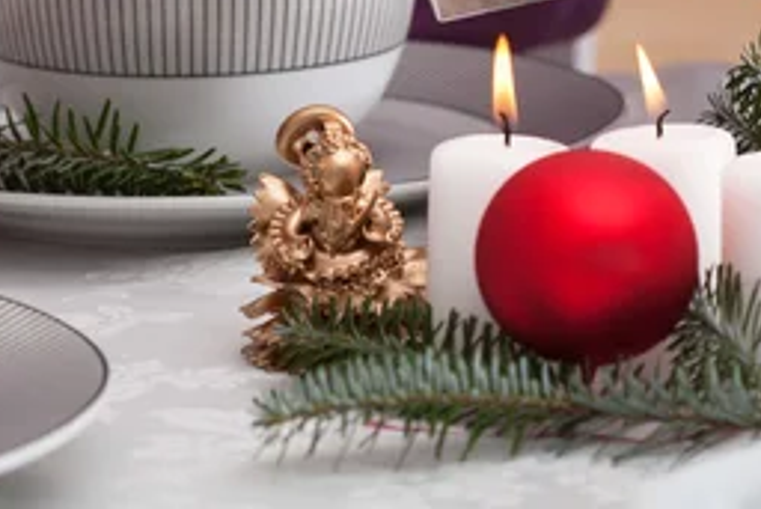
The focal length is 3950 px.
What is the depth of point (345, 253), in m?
1.217
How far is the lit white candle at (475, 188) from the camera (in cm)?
119.0
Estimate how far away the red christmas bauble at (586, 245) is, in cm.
114.6
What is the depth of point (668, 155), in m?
1.203
